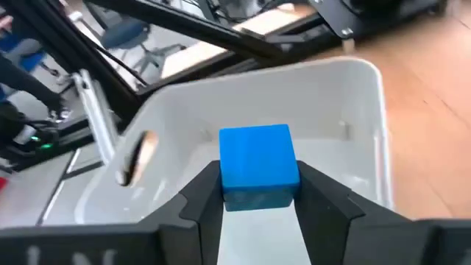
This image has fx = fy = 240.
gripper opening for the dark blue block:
2.9 cm
